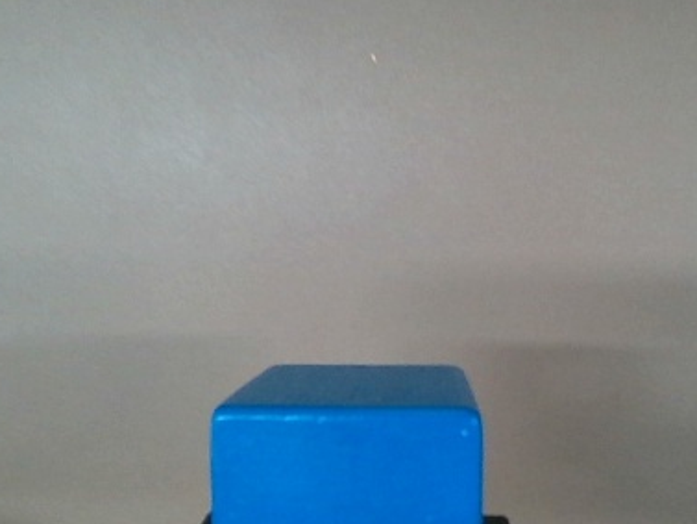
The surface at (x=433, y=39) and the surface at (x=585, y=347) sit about 144 millimeters from each other.
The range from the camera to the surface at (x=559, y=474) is 303 millimeters.
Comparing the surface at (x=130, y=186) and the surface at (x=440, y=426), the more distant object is the surface at (x=130, y=186).
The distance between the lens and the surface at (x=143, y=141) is 322 millimeters.
